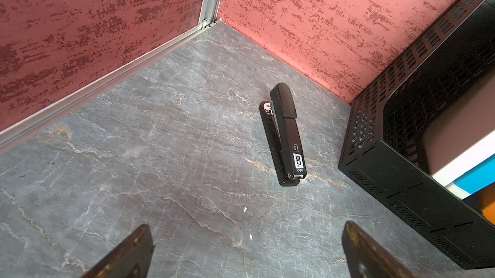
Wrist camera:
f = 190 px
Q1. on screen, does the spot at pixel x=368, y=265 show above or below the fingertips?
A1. below

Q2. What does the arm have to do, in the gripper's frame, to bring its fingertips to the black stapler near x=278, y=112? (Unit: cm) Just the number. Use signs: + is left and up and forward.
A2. (-4.9, -3.4, 21.2)

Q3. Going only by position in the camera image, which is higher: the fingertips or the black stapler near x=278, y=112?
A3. the black stapler near x=278, y=112

